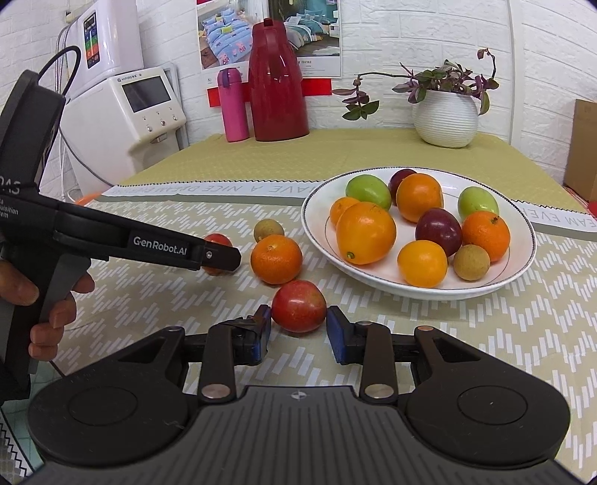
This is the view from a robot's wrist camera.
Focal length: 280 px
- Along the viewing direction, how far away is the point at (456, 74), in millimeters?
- 407 mm
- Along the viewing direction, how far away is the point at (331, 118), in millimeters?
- 669 mm
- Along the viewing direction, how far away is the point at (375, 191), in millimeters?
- 237 mm
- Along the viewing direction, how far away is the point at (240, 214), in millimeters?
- 306 mm
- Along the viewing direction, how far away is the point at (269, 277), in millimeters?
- 194 mm
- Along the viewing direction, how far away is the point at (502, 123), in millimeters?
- 520 mm
